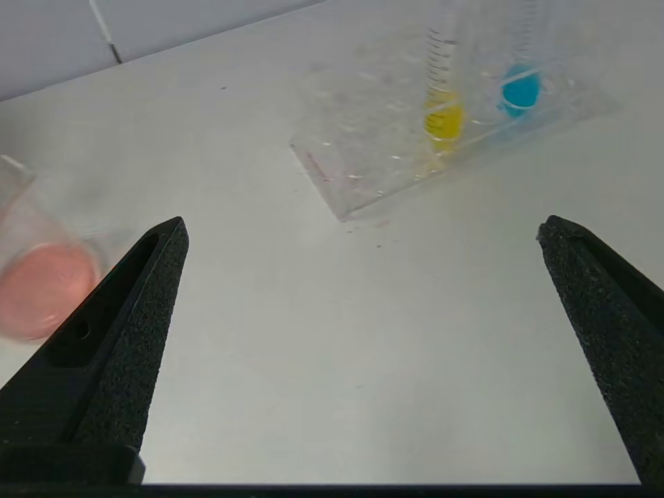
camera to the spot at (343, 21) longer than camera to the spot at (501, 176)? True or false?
true
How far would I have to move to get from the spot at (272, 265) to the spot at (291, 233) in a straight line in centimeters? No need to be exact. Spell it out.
three centimetres
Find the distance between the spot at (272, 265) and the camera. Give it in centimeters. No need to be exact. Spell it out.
thirty-two centimetres
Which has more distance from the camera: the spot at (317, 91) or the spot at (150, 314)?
the spot at (317, 91)
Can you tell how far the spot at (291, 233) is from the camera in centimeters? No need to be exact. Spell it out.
thirty-three centimetres
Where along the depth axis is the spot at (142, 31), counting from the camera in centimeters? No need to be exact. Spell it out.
forty-two centimetres
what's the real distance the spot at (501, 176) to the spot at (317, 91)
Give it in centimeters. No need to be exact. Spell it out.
eighteen centimetres
